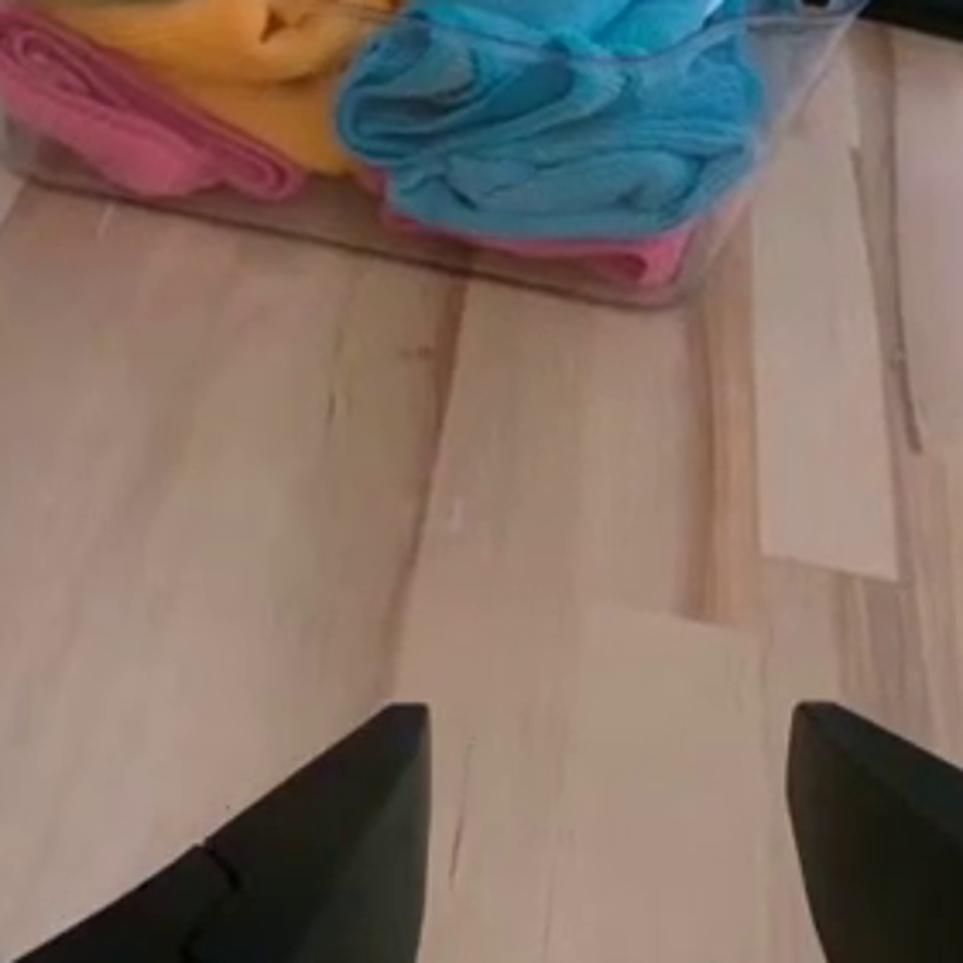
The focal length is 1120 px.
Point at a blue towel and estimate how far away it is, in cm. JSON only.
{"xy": [550, 107], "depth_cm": 29.7}
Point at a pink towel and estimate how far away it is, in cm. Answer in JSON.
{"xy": [63, 83], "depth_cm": 31.0}
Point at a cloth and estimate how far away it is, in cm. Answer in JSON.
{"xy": [245, 49], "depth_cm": 30.2}
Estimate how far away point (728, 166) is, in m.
0.311
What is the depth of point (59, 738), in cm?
24.2
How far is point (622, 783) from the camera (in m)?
0.262
